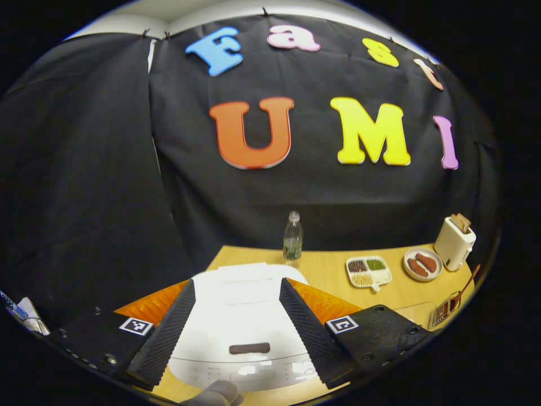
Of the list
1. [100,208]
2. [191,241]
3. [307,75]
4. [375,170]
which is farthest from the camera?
[191,241]

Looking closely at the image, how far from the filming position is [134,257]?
0.522 metres

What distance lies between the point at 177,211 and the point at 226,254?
0.990 feet

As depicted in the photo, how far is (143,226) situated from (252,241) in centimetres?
43.9

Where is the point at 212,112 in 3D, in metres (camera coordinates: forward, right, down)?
(0.558, -0.200, -0.380)

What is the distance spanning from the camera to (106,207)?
416 millimetres

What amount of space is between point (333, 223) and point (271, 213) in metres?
0.250

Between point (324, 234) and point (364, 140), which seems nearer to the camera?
point (364, 140)

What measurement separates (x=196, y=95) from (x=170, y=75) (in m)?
0.188

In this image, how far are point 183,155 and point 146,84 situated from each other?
1.346 feet

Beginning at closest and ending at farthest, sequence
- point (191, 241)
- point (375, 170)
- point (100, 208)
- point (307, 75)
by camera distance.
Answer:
1. point (100, 208)
2. point (307, 75)
3. point (375, 170)
4. point (191, 241)

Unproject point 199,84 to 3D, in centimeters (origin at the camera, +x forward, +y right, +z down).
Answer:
(51.5, -25.2, -52.7)

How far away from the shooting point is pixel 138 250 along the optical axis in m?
0.539

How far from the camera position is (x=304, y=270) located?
49.9cm

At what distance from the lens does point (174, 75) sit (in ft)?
1.578

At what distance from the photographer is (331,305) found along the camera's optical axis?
96 millimetres

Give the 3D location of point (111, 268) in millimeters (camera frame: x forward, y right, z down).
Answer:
(424, -569, 281)

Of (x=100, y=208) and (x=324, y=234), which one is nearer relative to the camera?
(x=100, y=208)

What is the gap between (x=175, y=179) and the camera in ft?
2.137

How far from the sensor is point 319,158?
23.74 inches

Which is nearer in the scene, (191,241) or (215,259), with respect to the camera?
(215,259)

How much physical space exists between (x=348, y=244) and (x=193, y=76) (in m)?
1.017

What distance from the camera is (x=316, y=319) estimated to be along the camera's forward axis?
0.265 ft
